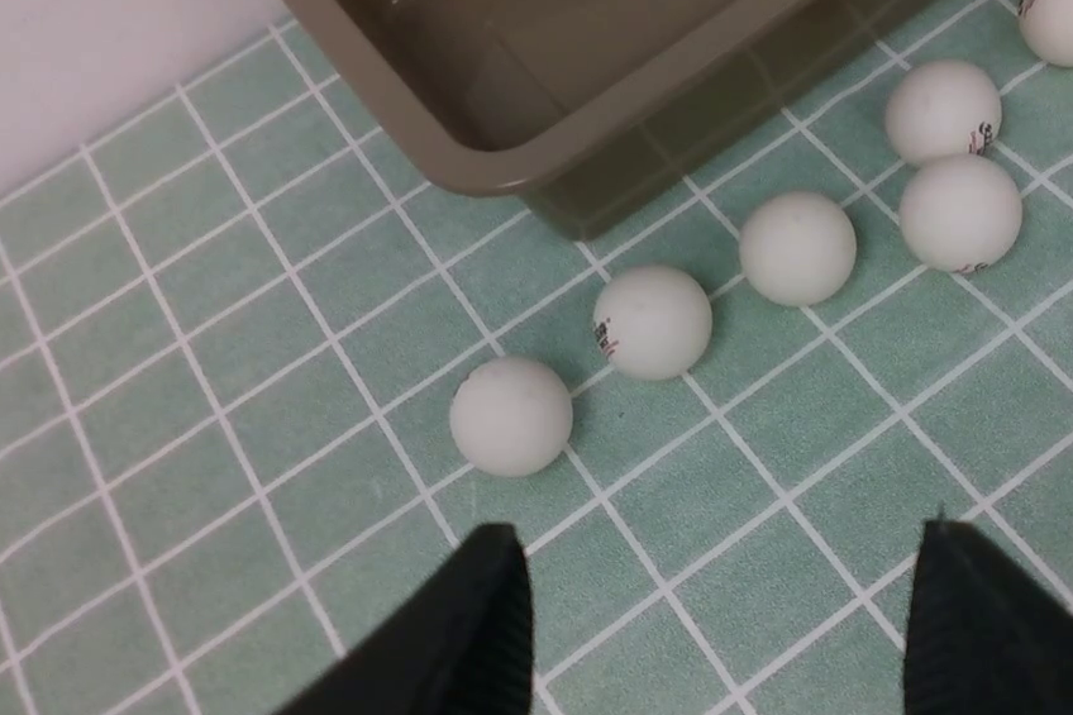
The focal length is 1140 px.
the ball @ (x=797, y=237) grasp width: 4 centimeters
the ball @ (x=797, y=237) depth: 38 centimeters
